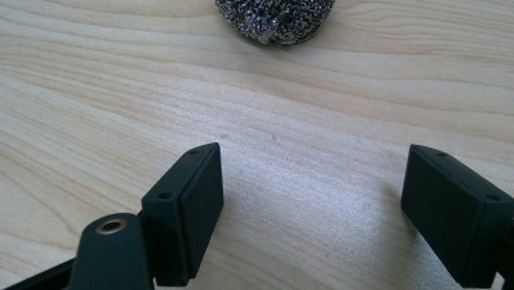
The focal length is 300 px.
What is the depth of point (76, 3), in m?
0.16
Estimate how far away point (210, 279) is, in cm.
9.4
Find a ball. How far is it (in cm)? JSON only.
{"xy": [276, 13], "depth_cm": 12.1}
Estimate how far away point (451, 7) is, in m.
0.16
